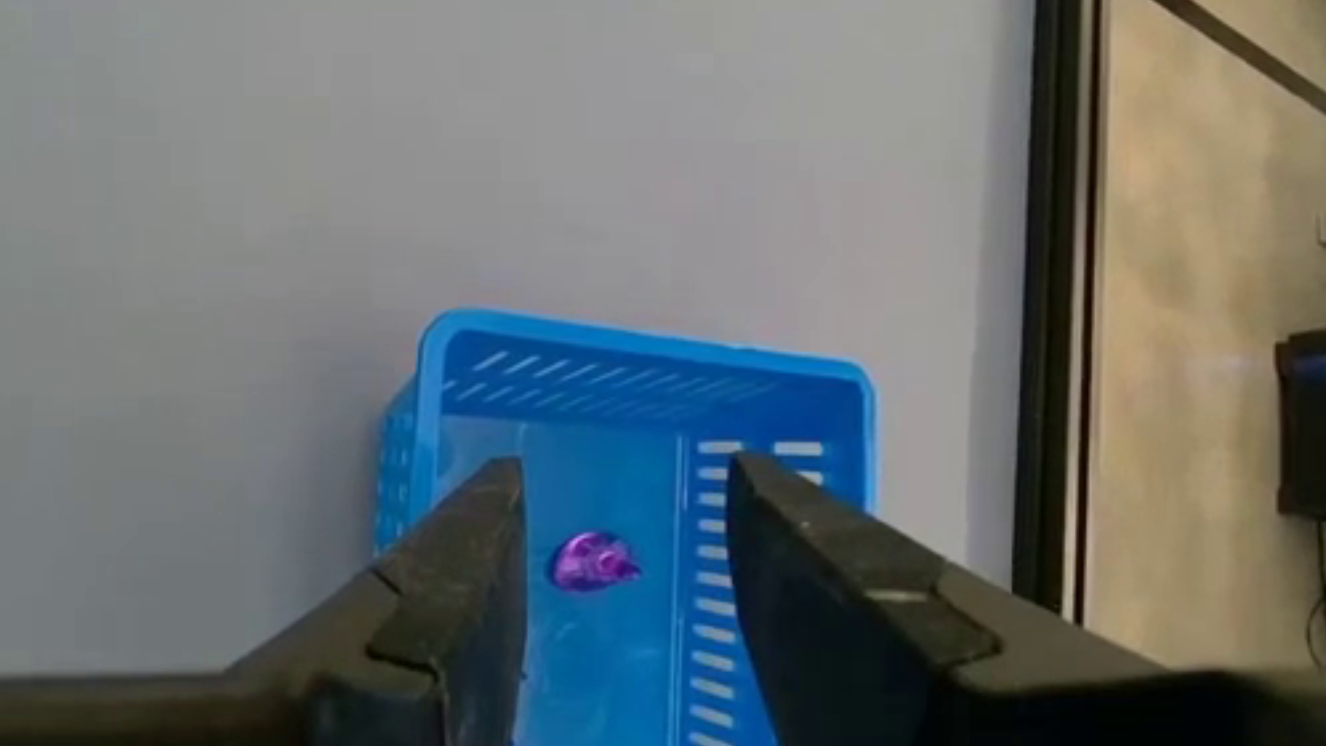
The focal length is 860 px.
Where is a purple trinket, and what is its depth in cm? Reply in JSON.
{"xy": [592, 563], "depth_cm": 21.6}
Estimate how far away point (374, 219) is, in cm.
20.4
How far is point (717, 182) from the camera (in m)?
0.26
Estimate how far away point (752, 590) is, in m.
0.09
